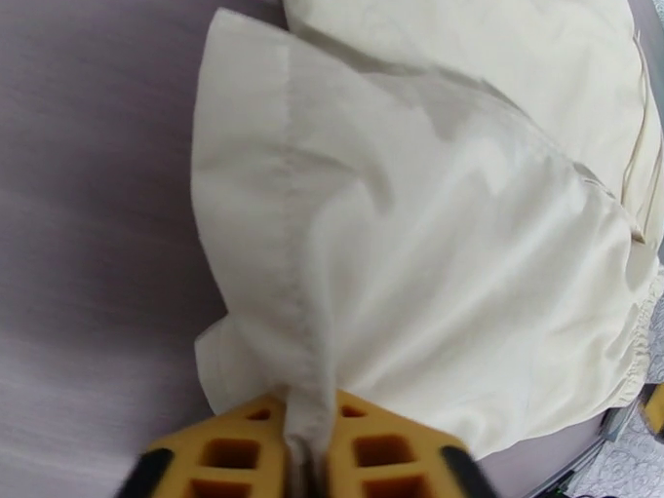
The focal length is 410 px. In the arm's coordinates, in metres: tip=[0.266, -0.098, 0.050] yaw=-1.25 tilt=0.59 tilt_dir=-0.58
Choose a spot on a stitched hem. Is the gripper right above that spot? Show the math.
Stitched hem: at (289, 169)
Where the gripper would land: (237, 351)
Error right in the picture: about 0.012 m
Error up in the picture: about 0.057 m
Picture right, in the arm's axes = (cos(yaw), sin(yaw)) = (cos(-1.25), sin(-1.25)) = (0.315, -0.949)
Picture up, in the arm's axes = (-sin(yaw), cos(yaw)) = (0.949, 0.315)
Move = error right * picture right + error up * picture up = 0.012 * (0.315, -0.949) + 0.057 * (0.949, 0.315) = (0.058, 0.007) m
Goal = tip + move = (0.266, -0.098) + (0.058, 0.007) = (0.324, -0.091) m
Distance to move = sqrt(0.058^2 + 0.007^2) = 0.058 m
Lined up (within 0.02 m)? 0.058 >= 0.02, so no
